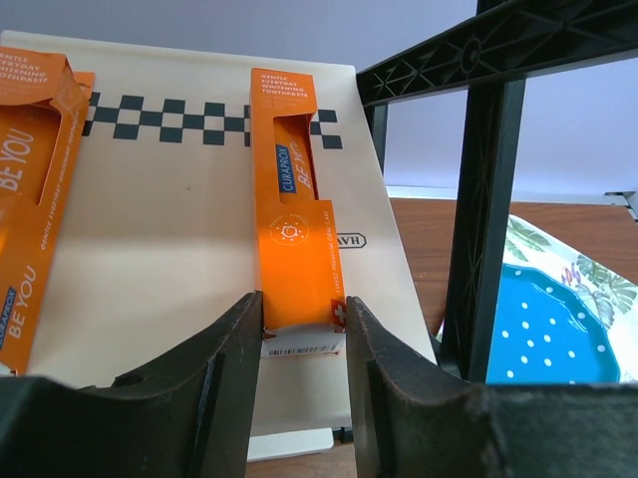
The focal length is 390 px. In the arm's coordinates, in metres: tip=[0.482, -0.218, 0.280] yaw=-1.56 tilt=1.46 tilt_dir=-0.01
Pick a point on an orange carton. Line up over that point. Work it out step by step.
Orange carton: at (300, 264)
Spot straight below the gripper: (303, 306)
Error right in the picture ≈ -0.002 m
Error up in the picture ≈ 0.015 m
Picture right, in the arm's axes = (cos(yaw), sin(yaw)) = (cos(-1.56), sin(-1.56)) = (0.011, -1.000)
Picture up, in the arm's axes = (-sin(yaw), cos(yaw)) = (1.000, 0.011)
Move = error right × picture right + error up × picture up = -0.002 × (0.011, -1.000) + 0.015 × (1.000, 0.011) = (0.015, 0.002) m
New position = tip + move = (0.482, -0.218) + (0.015, 0.002) = (0.497, -0.216) m
Distance to move = √(0.015² + 0.002²) = 0.015 m
Lined up before the move (within 0.02 m)? 0.015 < 0.02, so yes
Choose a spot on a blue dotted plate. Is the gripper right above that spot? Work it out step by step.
Blue dotted plate: at (548, 341)
Spot straight below the gripper: (303, 306)
Error right in the picture ≈ 0.324 m
Error up in the picture ≈ 0.098 m, ignoring height (the point only appears below the landing spot because of the viewpoint)
Picture right, in the arm's axes = (cos(yaw), sin(yaw)) = (cos(-1.56), sin(-1.56)) = (0.011, -1.000)
Picture up, in the arm's axes = (-sin(yaw), cos(yaw)) = (1.000, 0.011)
Move = error right × picture right + error up × picture up = 0.324 × (0.011, -1.000) + 0.098 × (1.000, 0.011) = (0.102, -0.323) m
New position = tip + move = (0.482, -0.218) + (0.102, -0.323) = (0.584, -0.541) m
Distance to move = √(0.102² + (-0.323)²) = 0.339 m
Lined up (within 0.02 m)? 0.339 ≥ 0.02, so no
